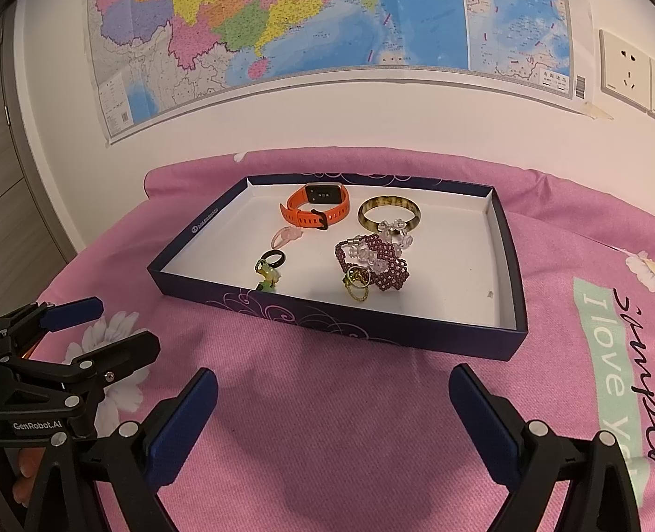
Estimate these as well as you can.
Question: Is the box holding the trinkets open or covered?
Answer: Open, with no lid on

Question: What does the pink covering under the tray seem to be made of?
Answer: Woven fabric

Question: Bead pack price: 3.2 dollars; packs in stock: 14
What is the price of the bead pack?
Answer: The bead pack costs 3.2 dollars.

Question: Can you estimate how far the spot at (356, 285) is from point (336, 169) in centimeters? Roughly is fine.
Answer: 21 cm.

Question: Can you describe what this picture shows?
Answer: A shallow dark-edged box holding an orange wristband, a bangle and some small beaded trinkets sits on a pink flowered cloth, with black gripper arms in front and a colourful map on the wall behind.

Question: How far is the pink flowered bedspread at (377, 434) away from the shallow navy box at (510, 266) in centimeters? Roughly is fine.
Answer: 15 cm.

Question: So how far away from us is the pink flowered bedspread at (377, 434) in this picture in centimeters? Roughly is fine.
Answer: 13 cm.

